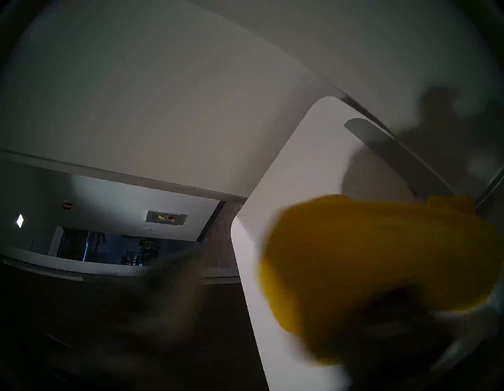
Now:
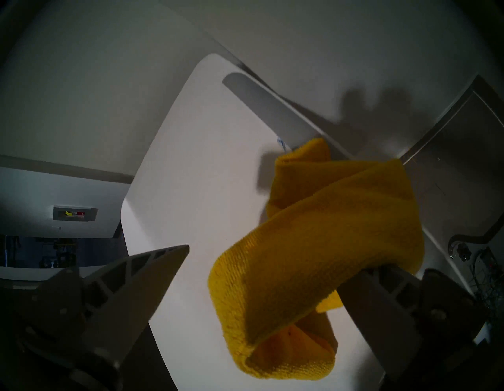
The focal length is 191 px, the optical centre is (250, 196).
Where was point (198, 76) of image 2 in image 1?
[315, 116]
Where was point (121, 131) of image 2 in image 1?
[237, 160]
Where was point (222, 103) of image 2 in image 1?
[345, 145]
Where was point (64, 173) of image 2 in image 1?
[185, 191]
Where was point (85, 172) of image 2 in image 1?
[202, 191]
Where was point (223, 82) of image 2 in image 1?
[345, 125]
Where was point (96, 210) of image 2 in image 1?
[185, 216]
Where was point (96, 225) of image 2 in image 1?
[184, 229]
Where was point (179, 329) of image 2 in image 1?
[288, 339]
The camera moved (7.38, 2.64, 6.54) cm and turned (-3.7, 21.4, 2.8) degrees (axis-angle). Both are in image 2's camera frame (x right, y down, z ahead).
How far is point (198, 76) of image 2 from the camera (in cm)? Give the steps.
In image 1: (315, 116)
Lens distortion: too large to triangulate
Depth ≈ 33.3 cm
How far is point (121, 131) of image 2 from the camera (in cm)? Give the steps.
In image 1: (237, 160)
Lens distortion: too large to triangulate
Depth ≈ 43.4 cm
